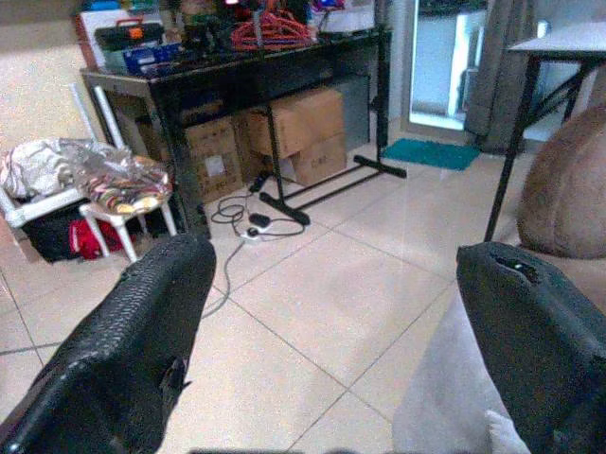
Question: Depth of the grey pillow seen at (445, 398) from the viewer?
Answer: 63 centimetres.

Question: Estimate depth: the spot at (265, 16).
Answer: 142 centimetres.

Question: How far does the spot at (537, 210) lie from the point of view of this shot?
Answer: 79 centimetres.

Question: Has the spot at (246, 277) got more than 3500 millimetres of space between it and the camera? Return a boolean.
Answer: False

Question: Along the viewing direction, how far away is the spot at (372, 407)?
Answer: 97 centimetres.

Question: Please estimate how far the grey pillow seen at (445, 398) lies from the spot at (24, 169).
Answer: 172 centimetres.

